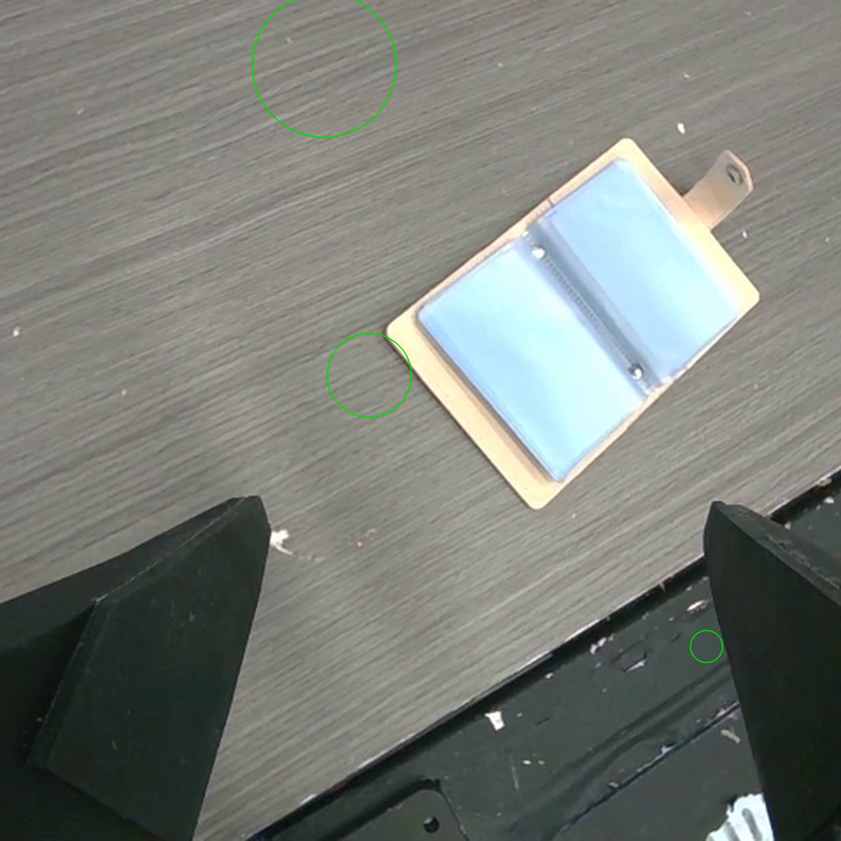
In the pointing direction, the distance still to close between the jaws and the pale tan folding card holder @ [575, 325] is 17 centimetres.
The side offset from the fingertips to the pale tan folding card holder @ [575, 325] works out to 4 centimetres right.
